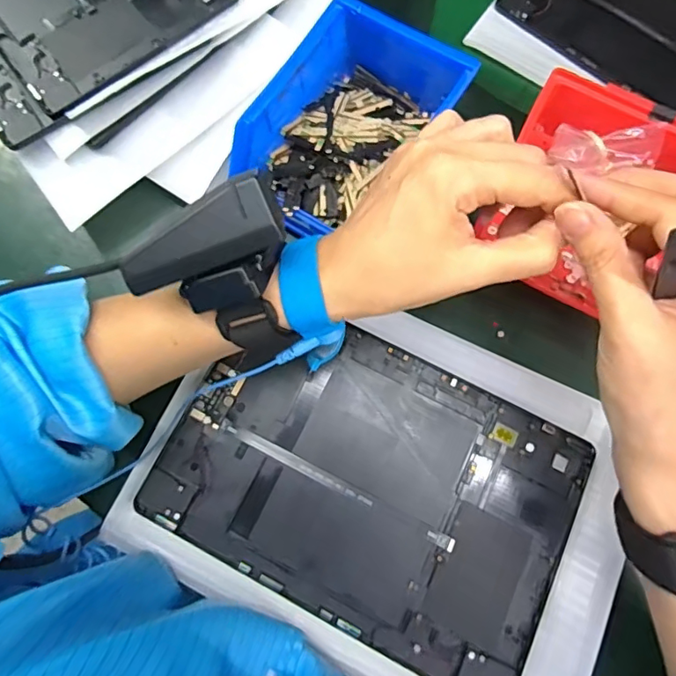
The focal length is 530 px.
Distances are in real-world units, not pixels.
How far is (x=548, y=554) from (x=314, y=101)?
1.059ft

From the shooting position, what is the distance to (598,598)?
0.322 m

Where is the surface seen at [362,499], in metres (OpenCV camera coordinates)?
(0.015, 0.091, 0.331)

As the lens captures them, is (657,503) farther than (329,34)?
No

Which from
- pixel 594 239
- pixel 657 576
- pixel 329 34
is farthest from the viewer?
pixel 329 34

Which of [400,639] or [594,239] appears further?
[400,639]

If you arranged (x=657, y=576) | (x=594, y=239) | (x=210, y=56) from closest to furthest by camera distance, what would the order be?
(x=594, y=239), (x=657, y=576), (x=210, y=56)

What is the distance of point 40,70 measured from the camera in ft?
1.114

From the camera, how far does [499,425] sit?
340 mm

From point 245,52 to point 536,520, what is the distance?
366 millimetres

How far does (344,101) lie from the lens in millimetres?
352

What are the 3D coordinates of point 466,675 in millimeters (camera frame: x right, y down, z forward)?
(72, 180, 321)

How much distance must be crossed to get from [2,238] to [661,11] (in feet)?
1.809

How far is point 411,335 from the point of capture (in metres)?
0.352

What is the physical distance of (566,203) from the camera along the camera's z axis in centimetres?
21.1

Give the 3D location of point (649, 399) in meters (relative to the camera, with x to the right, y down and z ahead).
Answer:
(0.120, 0.021, 0.205)

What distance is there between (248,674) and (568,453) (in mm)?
210

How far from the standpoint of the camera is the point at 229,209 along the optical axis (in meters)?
0.216

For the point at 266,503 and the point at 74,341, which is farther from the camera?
the point at 266,503

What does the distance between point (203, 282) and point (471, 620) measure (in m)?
0.247

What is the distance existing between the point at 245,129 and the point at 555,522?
299mm

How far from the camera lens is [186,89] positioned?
0.357 metres

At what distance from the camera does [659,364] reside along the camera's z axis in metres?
0.201
